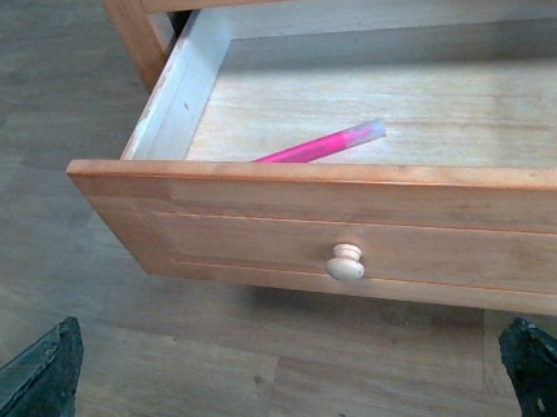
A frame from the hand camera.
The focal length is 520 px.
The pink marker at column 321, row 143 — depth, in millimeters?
~434 millimeters
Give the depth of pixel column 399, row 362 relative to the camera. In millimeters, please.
~629 millimeters
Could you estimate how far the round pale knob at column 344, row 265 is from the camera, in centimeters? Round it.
~33 centimeters
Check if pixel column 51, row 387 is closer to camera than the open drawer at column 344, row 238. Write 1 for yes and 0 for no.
1
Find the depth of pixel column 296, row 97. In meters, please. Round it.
~0.49 meters
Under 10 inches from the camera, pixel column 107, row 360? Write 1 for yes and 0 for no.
0
